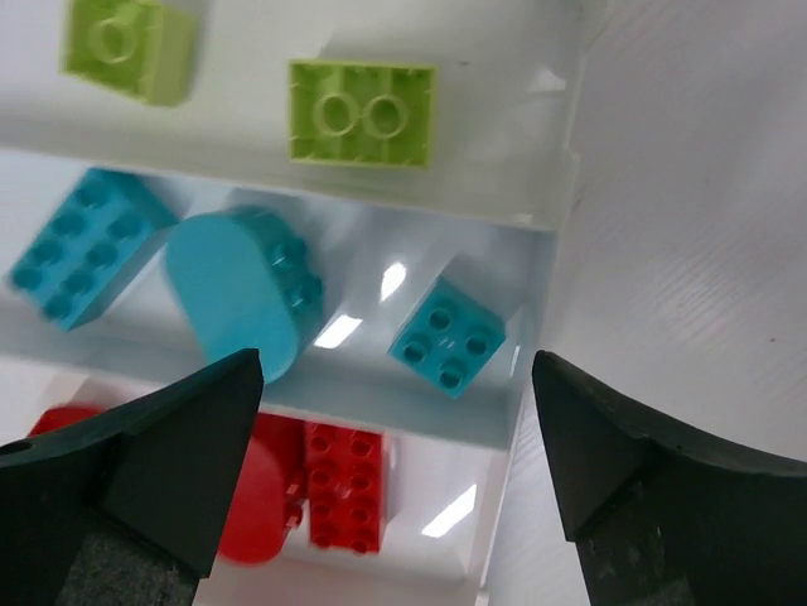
If the camera panned left, would the pale lime-yellow lego seen at [130, 47]'s distance from the centre of the view grow?
[1] no
[2] yes
-> 1
Cropping away the half of the image with the cyan lego seen at [96, 243], which half would be kept, right or left?
[1] right
[2] left
-> 1
In image pixels, stepping by dx = x of the cyan lego seen at [96, 243] minus x of the lime brick seen at [359, 114] moves you which way, left or right?
[1] right
[2] left
-> 2
